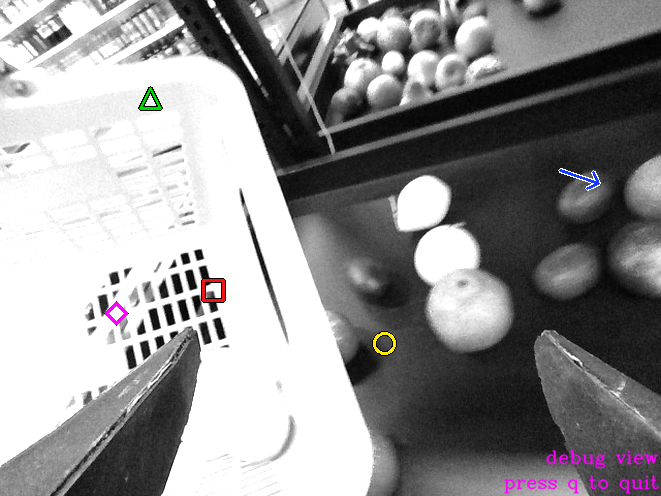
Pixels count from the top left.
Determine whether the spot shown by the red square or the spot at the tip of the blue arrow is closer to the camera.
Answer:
The spot shown by the red square.
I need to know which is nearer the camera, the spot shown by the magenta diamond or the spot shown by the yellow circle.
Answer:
The spot shown by the magenta diamond.
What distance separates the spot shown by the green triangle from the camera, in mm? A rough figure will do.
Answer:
243 millimetres.
